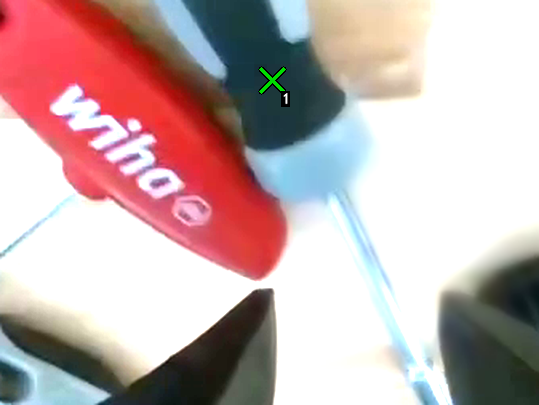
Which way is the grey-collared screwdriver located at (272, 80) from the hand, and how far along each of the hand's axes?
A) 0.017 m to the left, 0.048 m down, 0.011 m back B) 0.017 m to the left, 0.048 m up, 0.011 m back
B)
